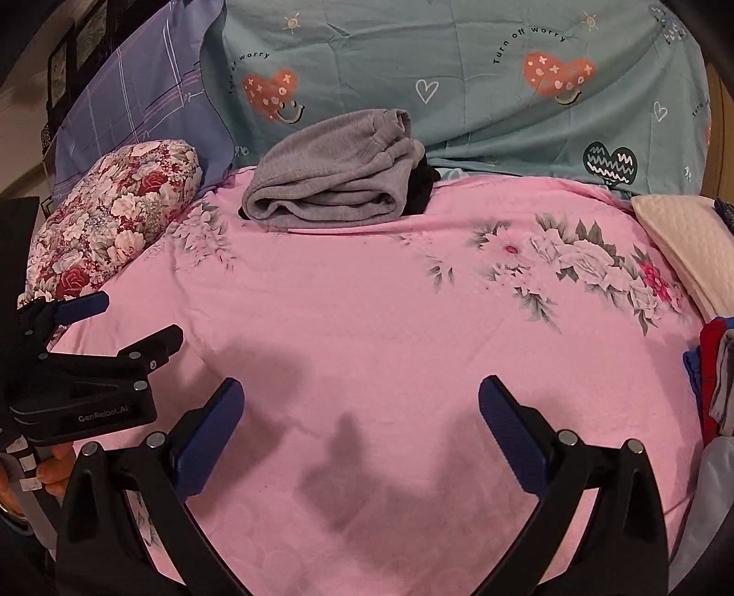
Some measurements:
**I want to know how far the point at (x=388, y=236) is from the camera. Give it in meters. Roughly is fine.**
Around 0.34 meters.

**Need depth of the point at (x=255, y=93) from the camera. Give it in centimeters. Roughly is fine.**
The depth is 47 centimeters.

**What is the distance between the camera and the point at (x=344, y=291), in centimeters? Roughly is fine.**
It's about 28 centimeters away.

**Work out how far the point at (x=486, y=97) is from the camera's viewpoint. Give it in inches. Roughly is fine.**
Estimated at 14 inches.

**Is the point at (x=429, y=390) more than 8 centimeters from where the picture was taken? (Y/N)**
Y

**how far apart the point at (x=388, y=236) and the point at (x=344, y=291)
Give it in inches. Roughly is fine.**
Just about 4 inches.

